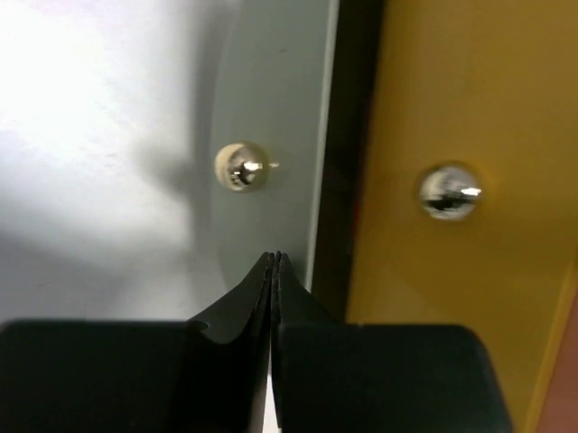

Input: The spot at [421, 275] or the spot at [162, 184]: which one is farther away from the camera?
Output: The spot at [162, 184]
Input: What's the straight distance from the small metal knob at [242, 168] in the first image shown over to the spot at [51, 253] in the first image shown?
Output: 0.097m
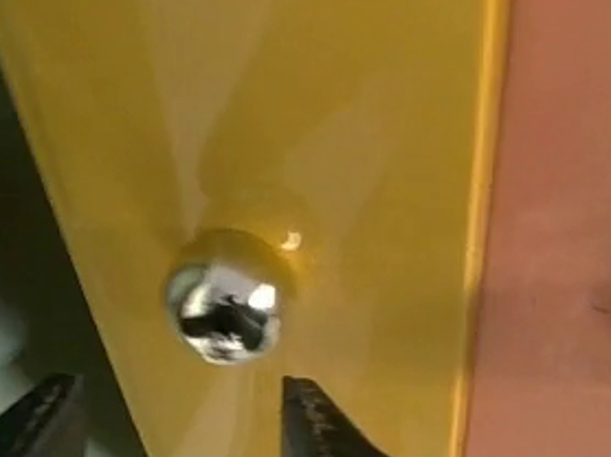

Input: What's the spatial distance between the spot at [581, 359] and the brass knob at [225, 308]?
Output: 0.061m
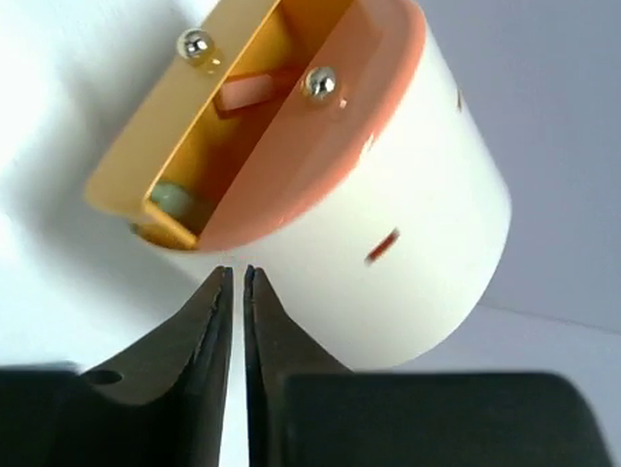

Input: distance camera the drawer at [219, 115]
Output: 0.381m
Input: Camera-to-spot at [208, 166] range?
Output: 0.378m
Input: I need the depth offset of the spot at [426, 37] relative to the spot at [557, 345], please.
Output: -0.361m
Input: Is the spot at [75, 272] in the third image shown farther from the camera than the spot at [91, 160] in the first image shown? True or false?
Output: True
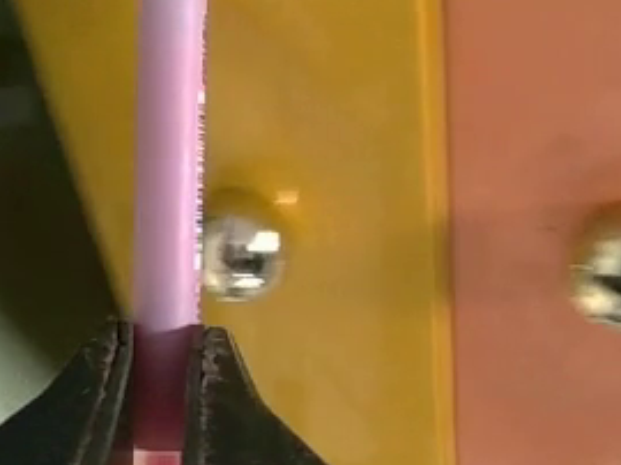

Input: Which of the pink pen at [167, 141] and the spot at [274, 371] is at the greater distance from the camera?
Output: The spot at [274, 371]
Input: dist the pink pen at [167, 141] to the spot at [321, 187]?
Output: 0.061m
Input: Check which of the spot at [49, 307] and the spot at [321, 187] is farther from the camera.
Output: The spot at [49, 307]
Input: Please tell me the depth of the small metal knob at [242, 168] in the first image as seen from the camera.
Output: 0.151m
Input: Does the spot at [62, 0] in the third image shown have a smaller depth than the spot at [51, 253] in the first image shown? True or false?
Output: False
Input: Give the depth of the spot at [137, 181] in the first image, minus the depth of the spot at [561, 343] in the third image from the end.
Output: 0.035m
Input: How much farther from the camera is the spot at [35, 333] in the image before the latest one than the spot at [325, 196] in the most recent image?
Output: 0.217m
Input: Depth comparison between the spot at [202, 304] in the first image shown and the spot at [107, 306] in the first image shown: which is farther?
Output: The spot at [202, 304] in the first image shown
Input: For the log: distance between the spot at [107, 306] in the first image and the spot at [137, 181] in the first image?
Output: 0.068m
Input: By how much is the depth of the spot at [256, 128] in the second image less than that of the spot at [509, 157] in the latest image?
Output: 0.034m
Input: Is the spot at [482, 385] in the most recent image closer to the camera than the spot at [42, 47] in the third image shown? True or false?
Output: True
